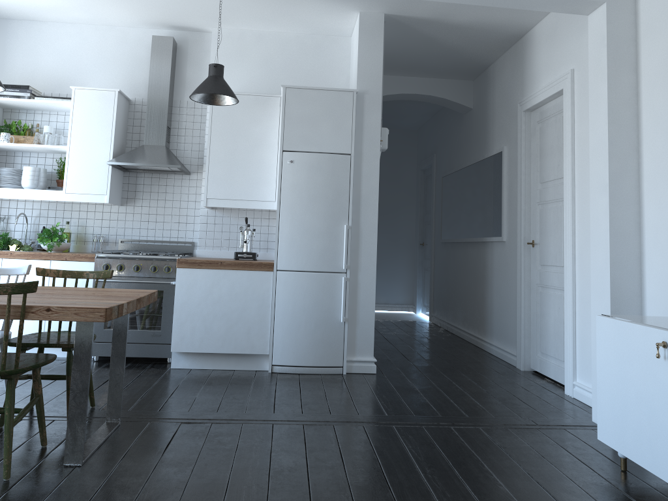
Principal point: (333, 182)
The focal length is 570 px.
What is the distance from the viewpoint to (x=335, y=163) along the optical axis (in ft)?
15.8

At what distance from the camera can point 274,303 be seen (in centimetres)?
468

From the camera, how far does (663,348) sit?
7.93ft

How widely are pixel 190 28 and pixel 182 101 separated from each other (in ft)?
2.37

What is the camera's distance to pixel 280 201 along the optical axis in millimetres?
4894

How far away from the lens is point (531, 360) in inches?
200

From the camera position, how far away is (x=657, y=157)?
3400 millimetres

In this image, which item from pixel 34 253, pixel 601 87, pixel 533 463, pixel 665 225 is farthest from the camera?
pixel 34 253

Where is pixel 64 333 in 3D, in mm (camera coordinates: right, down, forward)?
(-1625, 912, 3469)

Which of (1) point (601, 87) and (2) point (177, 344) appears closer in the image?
(1) point (601, 87)

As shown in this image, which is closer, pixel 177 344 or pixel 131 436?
pixel 131 436

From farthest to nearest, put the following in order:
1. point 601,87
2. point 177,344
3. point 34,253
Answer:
point 34,253
point 177,344
point 601,87

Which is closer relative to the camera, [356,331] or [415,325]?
[356,331]

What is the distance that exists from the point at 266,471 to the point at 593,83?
3.05 m

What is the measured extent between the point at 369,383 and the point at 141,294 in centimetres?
199

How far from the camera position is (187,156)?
220 inches

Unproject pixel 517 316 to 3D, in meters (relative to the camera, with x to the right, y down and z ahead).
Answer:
(1.68, 1.23, 5.25)

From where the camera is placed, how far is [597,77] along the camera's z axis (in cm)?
373

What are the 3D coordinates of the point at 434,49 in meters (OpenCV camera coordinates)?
(1.04, -1.38, 5.95)

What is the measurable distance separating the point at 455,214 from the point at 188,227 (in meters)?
3.50

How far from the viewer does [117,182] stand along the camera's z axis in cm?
535

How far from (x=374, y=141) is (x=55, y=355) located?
3.01 m

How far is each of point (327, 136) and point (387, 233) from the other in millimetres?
5118
